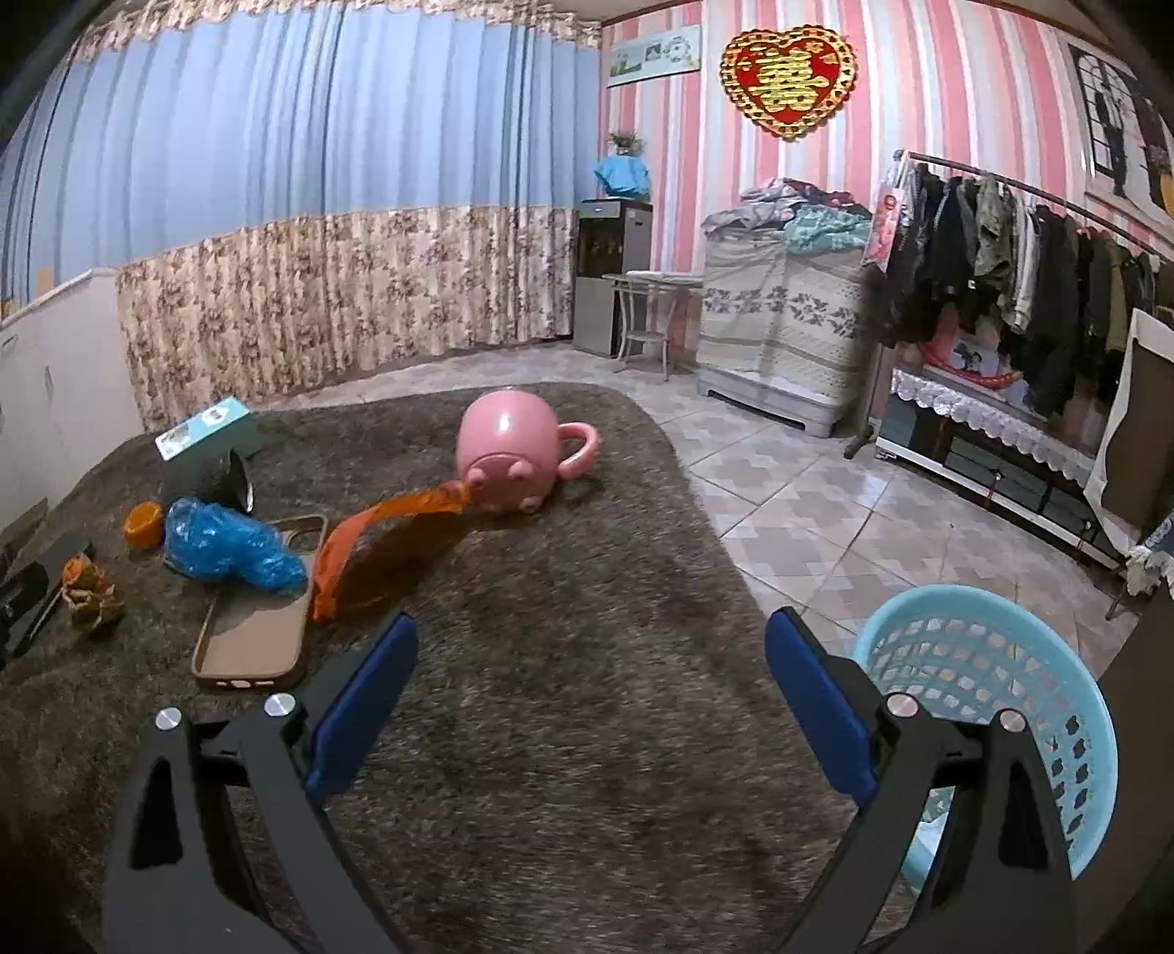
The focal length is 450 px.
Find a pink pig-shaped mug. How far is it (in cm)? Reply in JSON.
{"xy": [507, 442], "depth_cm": 29.4}
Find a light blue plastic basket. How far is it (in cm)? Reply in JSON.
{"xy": [915, 637], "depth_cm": 25.4}
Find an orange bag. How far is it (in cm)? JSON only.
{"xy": [450, 498], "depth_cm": 27.6}
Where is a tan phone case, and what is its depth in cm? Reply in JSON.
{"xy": [254, 630], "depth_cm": 19.7}
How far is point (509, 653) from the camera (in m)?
0.210
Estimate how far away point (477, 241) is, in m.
2.361
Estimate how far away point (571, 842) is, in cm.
12.9
